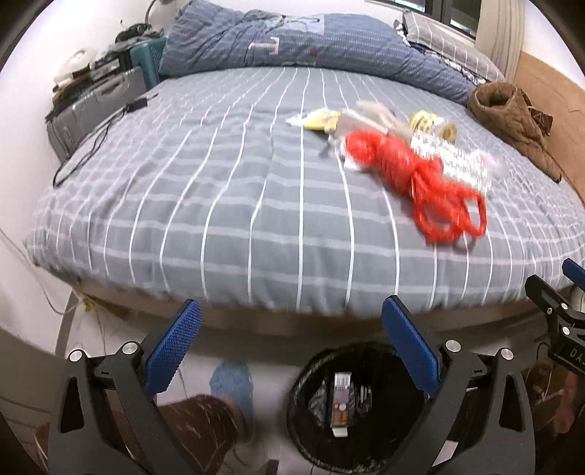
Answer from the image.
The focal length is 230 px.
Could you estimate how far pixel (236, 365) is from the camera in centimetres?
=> 54.8
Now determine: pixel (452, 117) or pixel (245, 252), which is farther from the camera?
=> pixel (452, 117)
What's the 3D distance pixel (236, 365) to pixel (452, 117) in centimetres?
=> 102.5
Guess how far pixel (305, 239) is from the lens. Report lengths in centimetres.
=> 20.9
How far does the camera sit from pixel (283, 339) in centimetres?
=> 62.7
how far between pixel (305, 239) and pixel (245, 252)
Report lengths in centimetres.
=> 5.8
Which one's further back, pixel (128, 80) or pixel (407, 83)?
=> pixel (407, 83)
